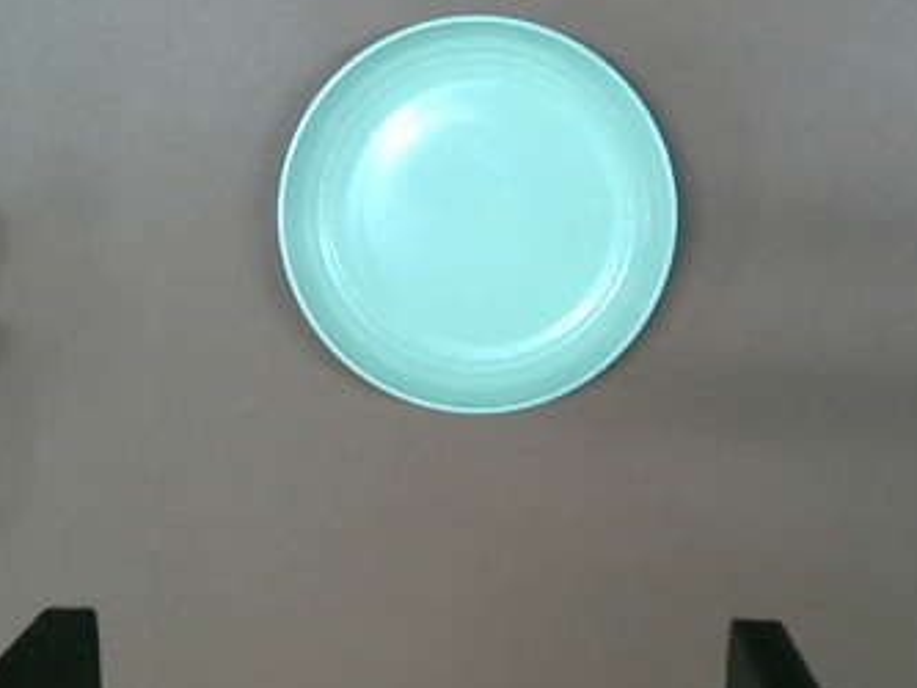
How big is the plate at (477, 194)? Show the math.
True size ≈ 19.8 cm
Opposite edges: (279, 214), (676, 214)
Apparent size = 676 - 279 = 397 px
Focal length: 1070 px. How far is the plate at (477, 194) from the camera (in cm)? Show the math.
Distance = focal length · true size / apparent size = 1070 · 19.8 / 397 = 53.4 cm
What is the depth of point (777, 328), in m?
0.565
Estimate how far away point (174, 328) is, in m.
0.567
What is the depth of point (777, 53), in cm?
54.5
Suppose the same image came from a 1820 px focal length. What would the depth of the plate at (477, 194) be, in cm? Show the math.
Distance = focal length · true size / apparent size = 1820 · 19.8 / 397 = 90.8 cm
